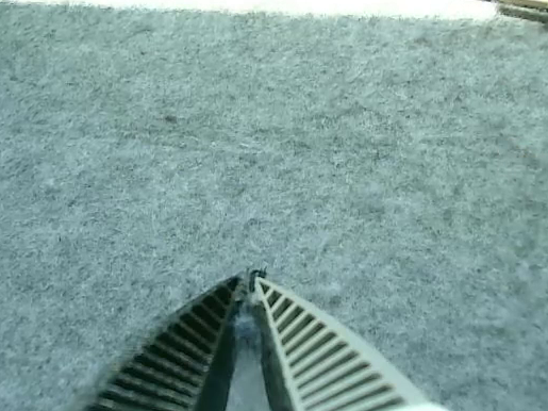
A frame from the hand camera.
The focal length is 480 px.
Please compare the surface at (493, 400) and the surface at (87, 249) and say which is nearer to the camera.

The surface at (493, 400).

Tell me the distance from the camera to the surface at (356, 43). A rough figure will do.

22 cm.

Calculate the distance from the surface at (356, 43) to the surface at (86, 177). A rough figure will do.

14 cm.

